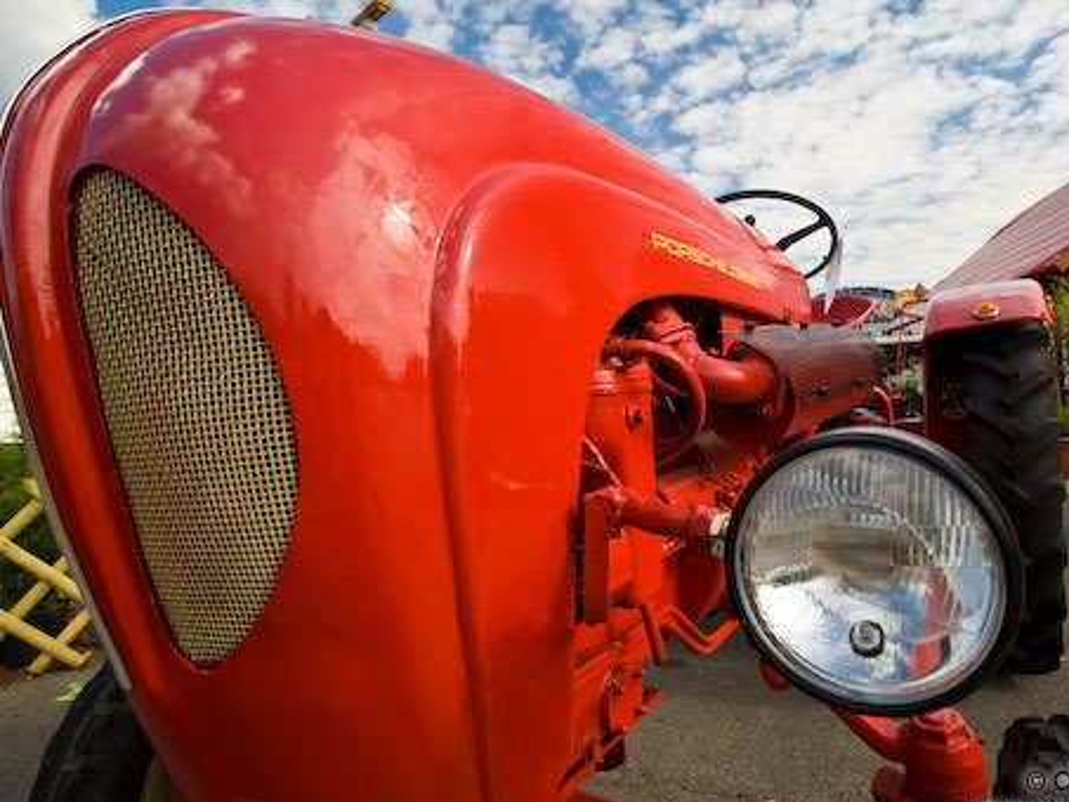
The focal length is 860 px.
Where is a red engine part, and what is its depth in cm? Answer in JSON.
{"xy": [805, 376], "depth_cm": 93.5}
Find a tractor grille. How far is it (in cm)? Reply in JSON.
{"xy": [187, 411], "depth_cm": 54.6}
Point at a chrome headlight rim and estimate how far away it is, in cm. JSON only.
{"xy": [956, 480], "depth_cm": 53.9}
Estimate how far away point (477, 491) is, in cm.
56.4
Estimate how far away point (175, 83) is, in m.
0.553
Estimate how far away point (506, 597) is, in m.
0.585
